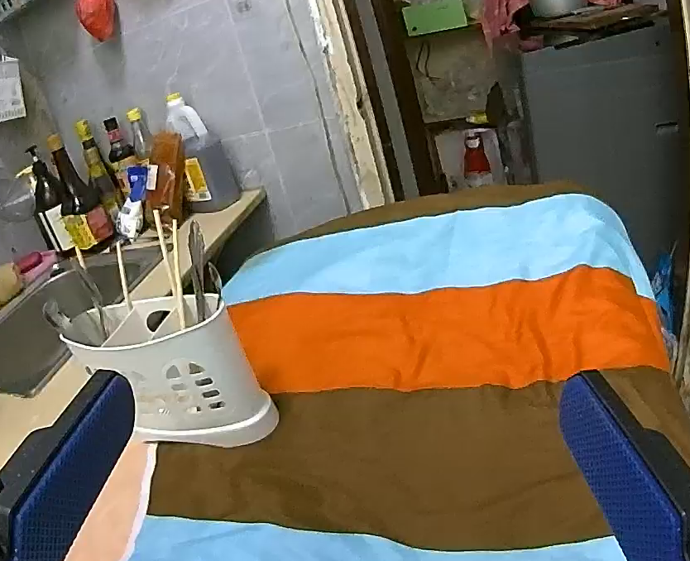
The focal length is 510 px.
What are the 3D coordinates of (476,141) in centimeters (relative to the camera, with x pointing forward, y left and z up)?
(181.0, -49.3, 51.5)

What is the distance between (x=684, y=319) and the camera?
107.9 cm

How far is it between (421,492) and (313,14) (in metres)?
0.833

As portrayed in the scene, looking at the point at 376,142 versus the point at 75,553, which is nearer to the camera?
the point at 75,553

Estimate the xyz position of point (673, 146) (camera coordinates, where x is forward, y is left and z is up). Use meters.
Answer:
(1.161, -0.912, 0.347)

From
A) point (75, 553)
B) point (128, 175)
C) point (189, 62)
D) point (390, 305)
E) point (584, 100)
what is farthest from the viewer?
point (584, 100)

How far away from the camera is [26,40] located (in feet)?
3.246

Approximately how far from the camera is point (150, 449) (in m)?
0.454

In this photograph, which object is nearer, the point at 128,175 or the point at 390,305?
the point at 390,305

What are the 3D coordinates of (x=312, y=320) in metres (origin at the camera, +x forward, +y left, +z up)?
(0.569, 0.036, -0.045)

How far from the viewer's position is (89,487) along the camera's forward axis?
0.087 meters

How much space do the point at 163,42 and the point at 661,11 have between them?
129.2cm

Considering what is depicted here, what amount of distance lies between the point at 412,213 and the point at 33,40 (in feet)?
3.405

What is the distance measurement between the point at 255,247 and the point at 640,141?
1.049 meters

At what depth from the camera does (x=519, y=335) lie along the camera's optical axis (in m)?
0.469

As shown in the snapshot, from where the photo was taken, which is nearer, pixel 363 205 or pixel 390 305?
pixel 390 305

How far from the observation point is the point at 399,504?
0.339 m

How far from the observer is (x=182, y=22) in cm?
90.4

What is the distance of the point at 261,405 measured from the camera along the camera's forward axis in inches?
17.49

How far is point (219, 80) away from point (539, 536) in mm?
965

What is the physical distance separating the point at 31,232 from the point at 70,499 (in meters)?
1.189

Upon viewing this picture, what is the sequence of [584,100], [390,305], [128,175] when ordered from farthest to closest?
[584,100], [128,175], [390,305]

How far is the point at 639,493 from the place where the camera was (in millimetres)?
74
